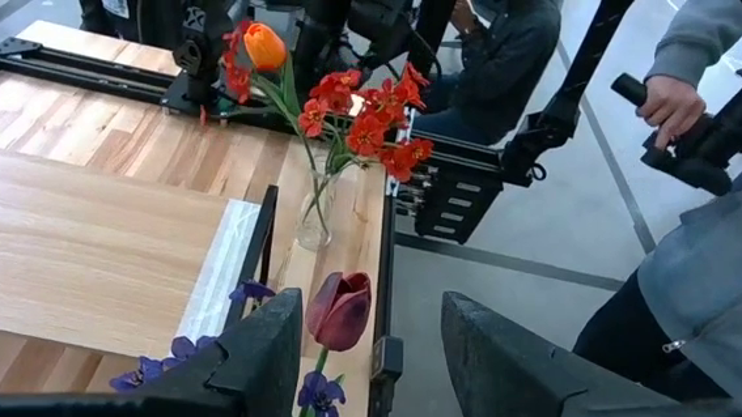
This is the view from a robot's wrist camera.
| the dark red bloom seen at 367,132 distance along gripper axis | 32.2 cm |
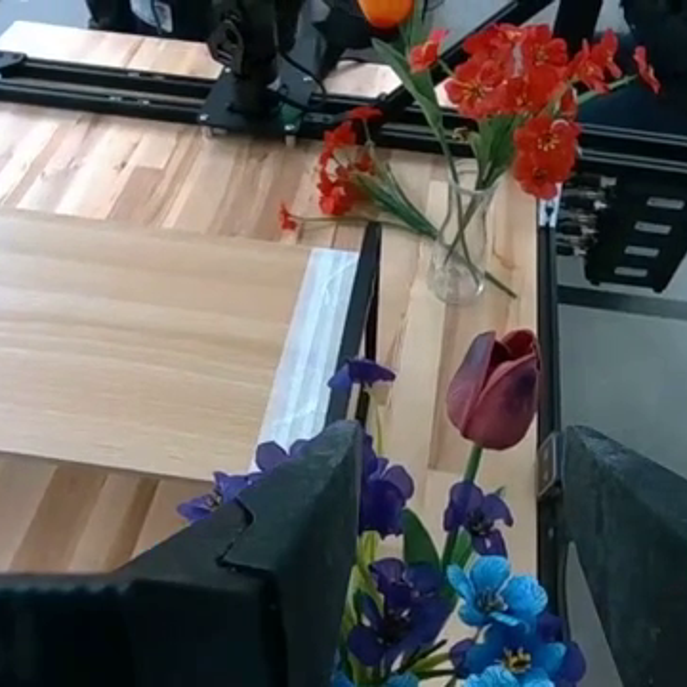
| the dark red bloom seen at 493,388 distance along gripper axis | 11.1 cm |
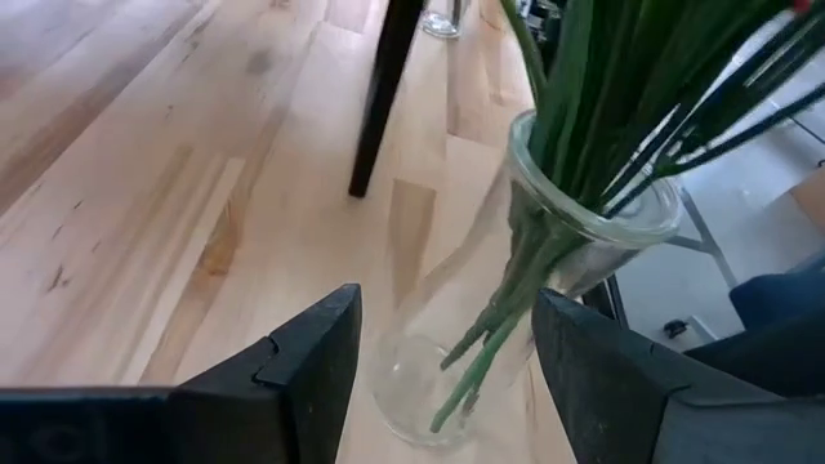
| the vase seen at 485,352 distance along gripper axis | 3.5 cm |
